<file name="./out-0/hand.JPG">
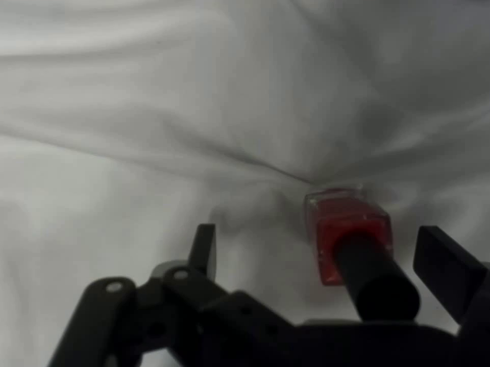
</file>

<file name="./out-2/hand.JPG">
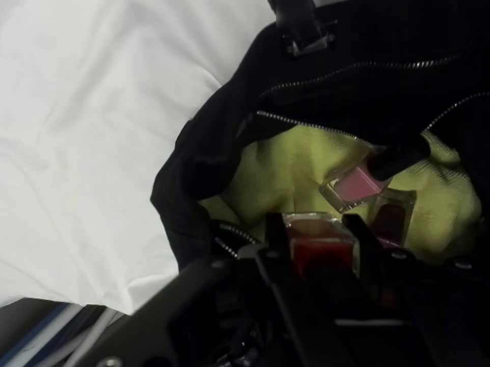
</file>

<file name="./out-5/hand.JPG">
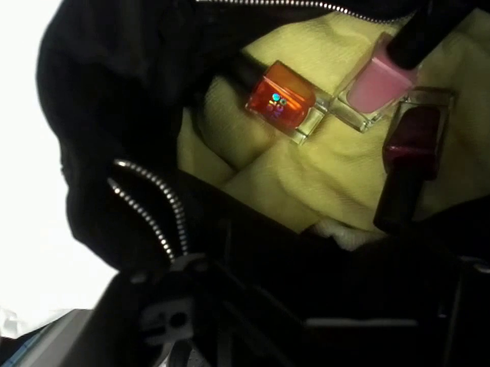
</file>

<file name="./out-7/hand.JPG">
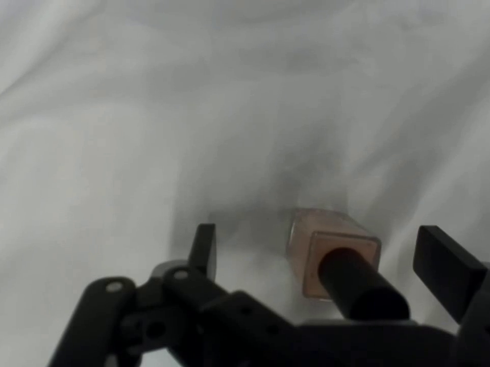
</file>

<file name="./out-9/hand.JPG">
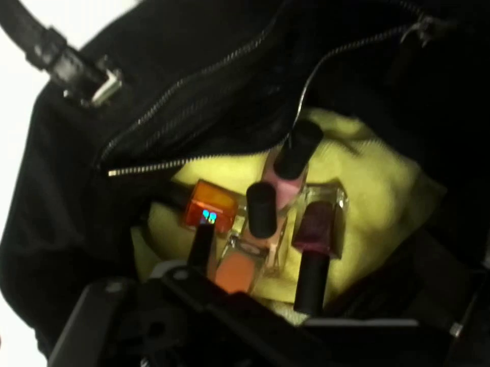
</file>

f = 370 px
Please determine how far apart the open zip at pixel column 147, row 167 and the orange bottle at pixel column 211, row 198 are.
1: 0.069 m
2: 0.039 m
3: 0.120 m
1
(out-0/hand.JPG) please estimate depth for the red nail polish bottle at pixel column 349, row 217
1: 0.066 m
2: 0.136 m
2
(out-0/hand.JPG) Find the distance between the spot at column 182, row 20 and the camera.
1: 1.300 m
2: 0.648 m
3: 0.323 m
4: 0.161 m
4
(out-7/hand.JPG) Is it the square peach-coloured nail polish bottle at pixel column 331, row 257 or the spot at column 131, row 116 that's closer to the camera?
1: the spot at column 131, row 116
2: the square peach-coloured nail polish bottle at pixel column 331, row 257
2
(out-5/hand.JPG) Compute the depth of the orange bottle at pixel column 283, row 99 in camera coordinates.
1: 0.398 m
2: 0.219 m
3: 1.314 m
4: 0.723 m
2
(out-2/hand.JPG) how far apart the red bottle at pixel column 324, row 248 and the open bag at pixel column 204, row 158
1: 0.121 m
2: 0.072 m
2
